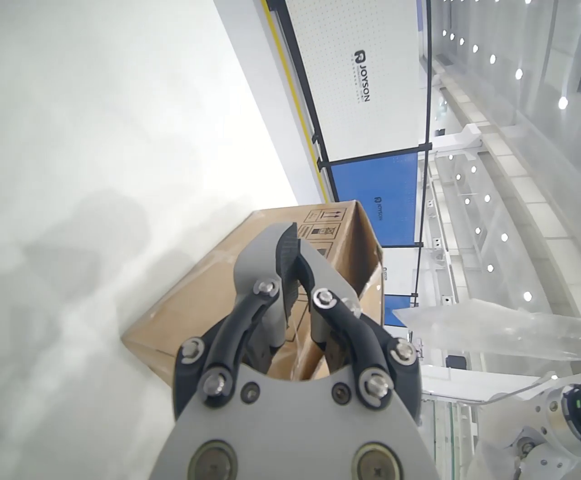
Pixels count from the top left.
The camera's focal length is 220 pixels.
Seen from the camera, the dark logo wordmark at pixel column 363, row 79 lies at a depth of 1.802 m.
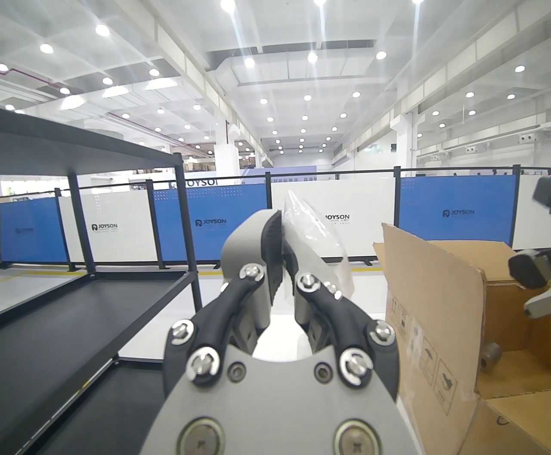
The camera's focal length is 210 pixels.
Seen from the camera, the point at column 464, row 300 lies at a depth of 0.170 m.
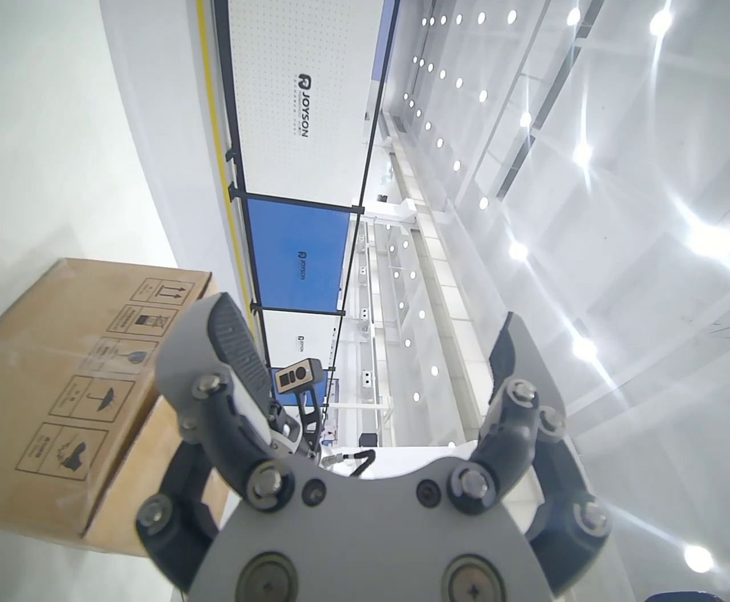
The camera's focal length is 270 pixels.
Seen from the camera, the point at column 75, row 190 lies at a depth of 0.278 m.
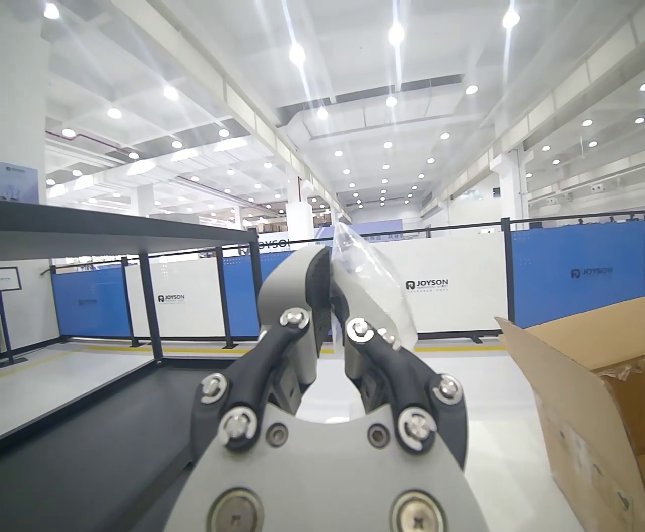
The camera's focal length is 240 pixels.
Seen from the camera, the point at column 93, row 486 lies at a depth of 0.276 m.
